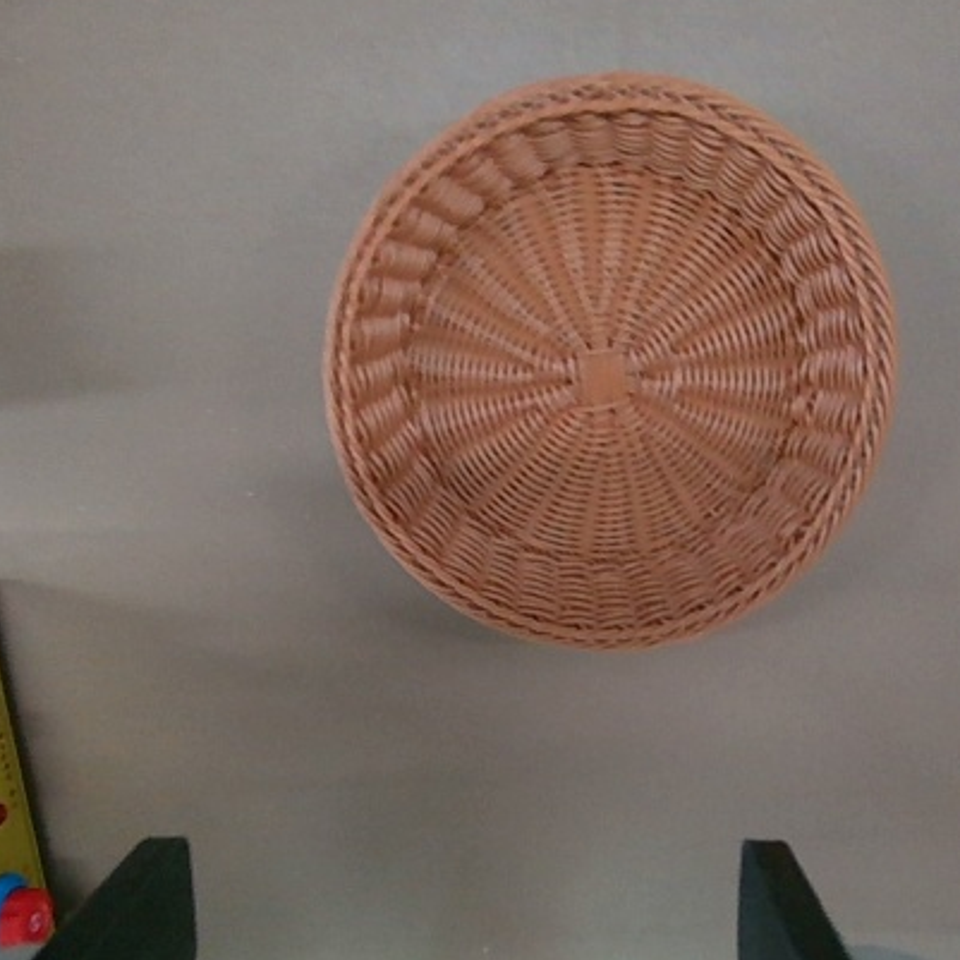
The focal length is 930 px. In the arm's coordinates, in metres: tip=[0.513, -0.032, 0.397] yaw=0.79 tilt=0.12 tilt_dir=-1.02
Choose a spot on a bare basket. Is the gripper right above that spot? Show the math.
Bare basket: pixel (614, 360)
Spot straight below the gripper: (536, 460)
Gap right in the image ≈ 0.043 m
Gap up in the image ≈ 0.057 m
Image right, in the arm's axes = (cos(yaw), sin(yaw)) = (cos(0.79), sin(0.79)) = (0.704, 0.710)
Image up, in the arm's axes = (-sin(yaw), cos(yaw)) = (-0.710, 0.704)
Move = gap right · image right + gap up · image up = 0.043 · (0.704, 0.710) + 0.057 · (-0.710, 0.704) = (-0.010, 0.071) m
New position = tip + move = (0.513, -0.032) + (-0.010, 0.071) = (0.503, 0.039) m
Length of the move = √((-0.010)² + 0.071²) = 0.072 m
Lined up (within 0.02 m)? 0.072 ≥ 0.02, so no
